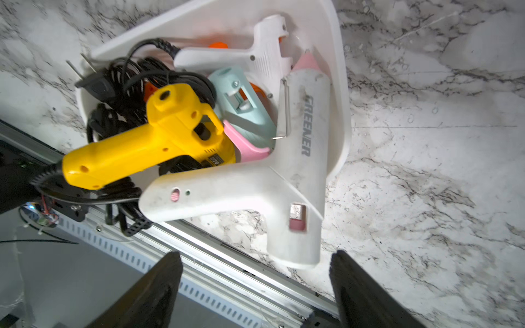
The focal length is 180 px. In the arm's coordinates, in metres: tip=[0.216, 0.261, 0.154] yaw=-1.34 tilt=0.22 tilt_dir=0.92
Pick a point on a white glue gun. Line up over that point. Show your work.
White glue gun: pixel (277, 185)
Where the gripper would land: (263, 224)
Offset right in the image ≈ 0.008 m
Offset up in the image ≈ 0.025 m
Image right, in the arm's axes = (cos(yaw), sin(yaw)) = (cos(-1.34), sin(-1.34)) = (0.229, -0.973)
Image up, in the arm's axes = (-sin(yaw), cos(yaw)) = (0.973, 0.229)
Move = offset right · image right + offset up · image up = 0.008 · (0.229, -0.973) + 0.025 · (0.973, 0.229) = (0.026, -0.002) m
Goal = tip + move = (0.216, 0.261) + (0.026, -0.002) = (0.242, 0.259) m
Distance to move = √(0.026² + (-0.002)²) = 0.026 m
Lined up already (within 0.02 m)? 0.026 ≥ 0.02, so no
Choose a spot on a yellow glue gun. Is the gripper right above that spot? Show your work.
Yellow glue gun: pixel (172, 135)
Where the gripper would land: (263, 224)
Offset right in the image ≈ -0.066 m
Offset up in the image ≈ 0.054 m
Image right, in the arm's axes = (cos(yaw), sin(yaw)) = (cos(-1.34), sin(-1.34)) = (0.229, -0.973)
Image up, in the arm's axes = (-sin(yaw), cos(yaw)) = (0.973, 0.229)
Move = offset right · image right + offset up · image up = -0.066 · (0.229, -0.973) + 0.054 · (0.973, 0.229) = (0.037, 0.077) m
Goal = tip + move = (0.216, 0.261) + (0.037, 0.077) = (0.253, 0.338) m
Distance to move = √(0.037² + 0.077²) = 0.085 m
Lined up (within 0.02 m)? 0.085 ≥ 0.02, so no
